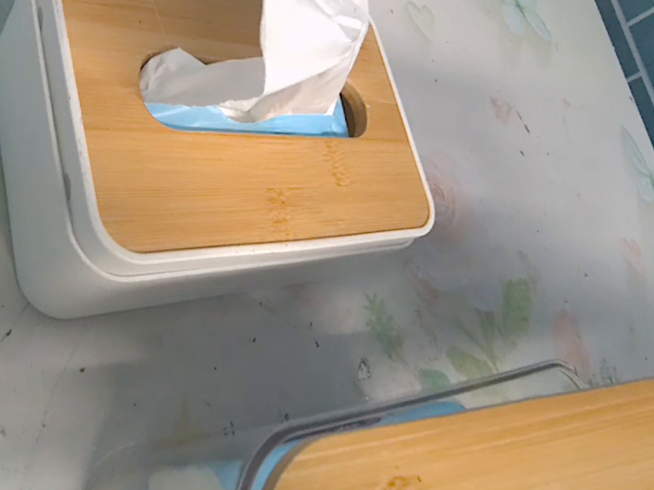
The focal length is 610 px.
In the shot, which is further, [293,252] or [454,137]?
[454,137]

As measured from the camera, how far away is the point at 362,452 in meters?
0.153

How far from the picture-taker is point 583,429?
0.185 m

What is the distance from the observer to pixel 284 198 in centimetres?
23.5

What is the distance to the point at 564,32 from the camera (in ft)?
2.284

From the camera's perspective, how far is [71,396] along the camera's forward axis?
0.749 feet

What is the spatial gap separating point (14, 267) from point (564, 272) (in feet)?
1.395

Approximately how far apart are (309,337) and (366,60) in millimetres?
133

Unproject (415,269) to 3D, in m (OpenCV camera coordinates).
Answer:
(0.051, 0.013, 0.395)

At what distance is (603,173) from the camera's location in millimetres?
642

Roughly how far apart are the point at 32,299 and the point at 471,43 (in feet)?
1.440

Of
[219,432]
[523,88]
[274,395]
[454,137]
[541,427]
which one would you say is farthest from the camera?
[523,88]

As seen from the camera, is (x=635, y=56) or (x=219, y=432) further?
(x=635, y=56)

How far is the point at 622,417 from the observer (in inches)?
7.55

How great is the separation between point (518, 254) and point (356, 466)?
362mm

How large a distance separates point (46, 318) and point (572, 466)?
0.181 m

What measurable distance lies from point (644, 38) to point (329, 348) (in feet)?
2.235

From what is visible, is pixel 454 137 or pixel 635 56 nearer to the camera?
pixel 454 137

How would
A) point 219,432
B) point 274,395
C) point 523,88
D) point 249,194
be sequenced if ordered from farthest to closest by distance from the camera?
point 523,88 > point 274,395 > point 219,432 > point 249,194

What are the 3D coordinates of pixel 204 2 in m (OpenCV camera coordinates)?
(-0.050, -0.091, 0.230)

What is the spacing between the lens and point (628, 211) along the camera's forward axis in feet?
2.142

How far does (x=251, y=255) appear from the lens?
0.220 meters

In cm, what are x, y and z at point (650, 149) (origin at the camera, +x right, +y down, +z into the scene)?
(36.1, -10.7, 75.5)
